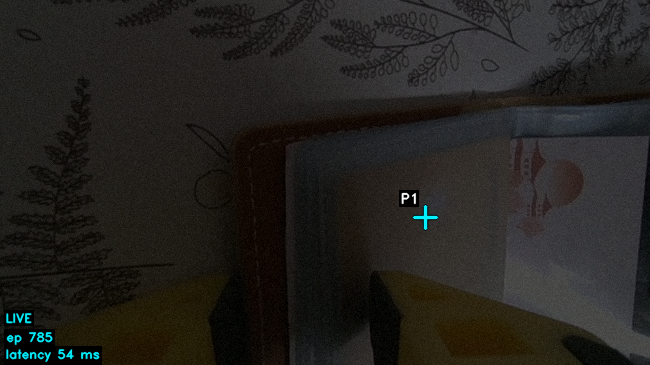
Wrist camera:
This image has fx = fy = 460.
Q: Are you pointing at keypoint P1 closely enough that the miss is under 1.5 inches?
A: Yep
